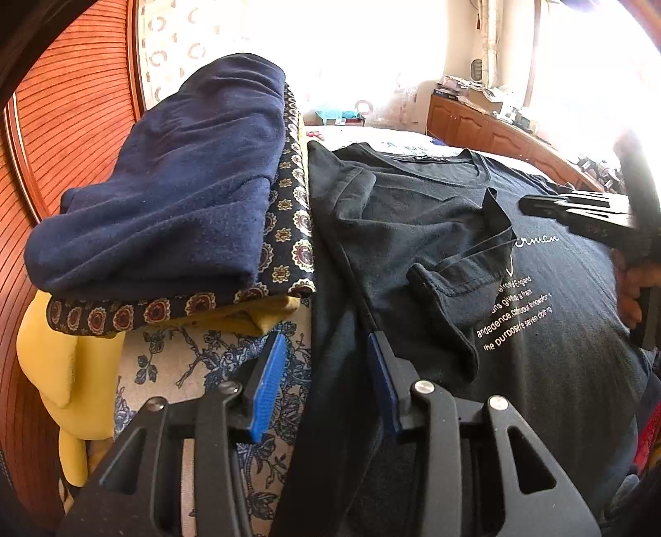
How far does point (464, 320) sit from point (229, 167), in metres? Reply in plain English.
The estimated distance from point (464, 320) to point (229, 167) is 0.161 m.
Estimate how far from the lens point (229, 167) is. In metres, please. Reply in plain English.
The estimated depth of point (229, 167) from the camera is 0.129 m.
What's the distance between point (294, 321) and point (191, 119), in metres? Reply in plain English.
The distance of point (294, 321) from point (191, 119) is about 0.175 m.
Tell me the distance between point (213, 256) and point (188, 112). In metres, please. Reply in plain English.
From point (213, 256) to point (188, 112) it is 0.163 m.
